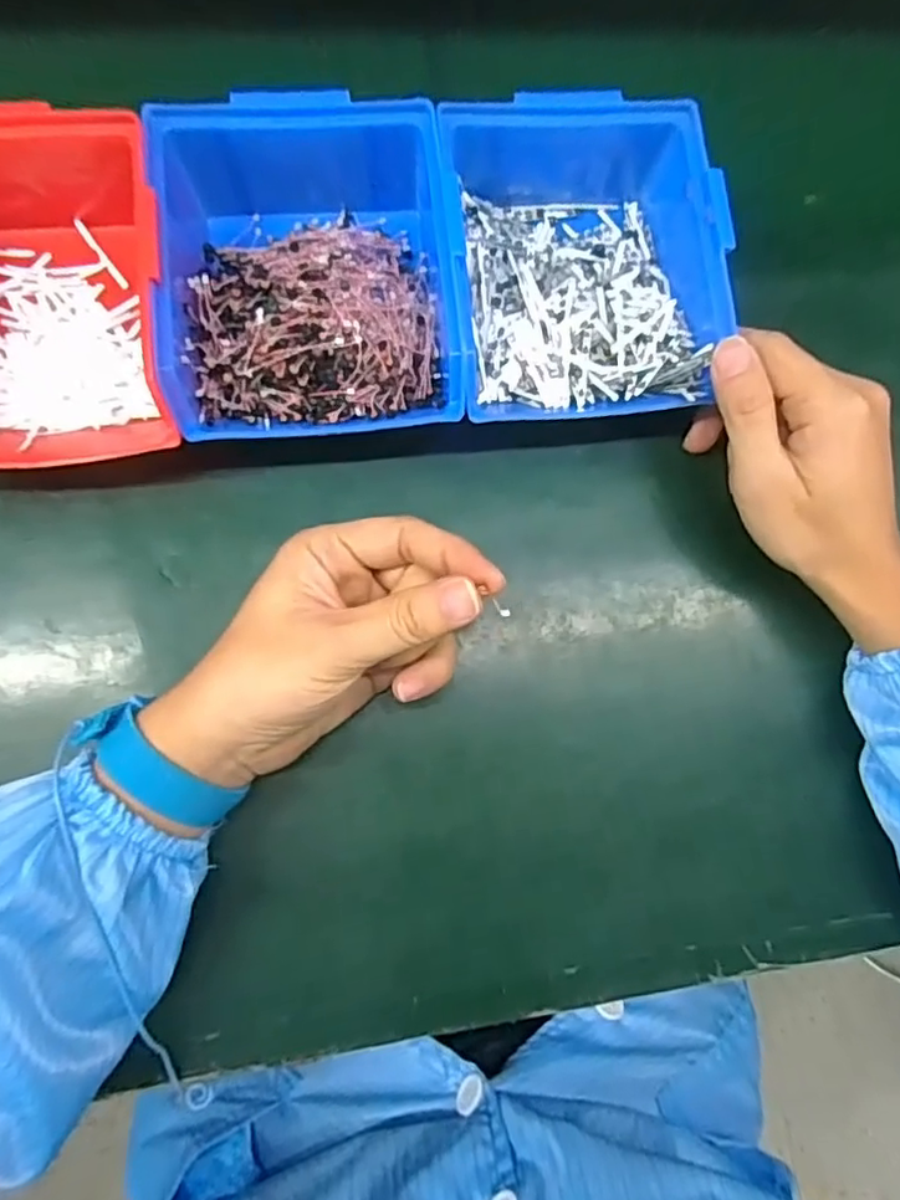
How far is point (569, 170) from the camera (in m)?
0.30
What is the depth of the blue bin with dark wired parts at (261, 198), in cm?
32.3
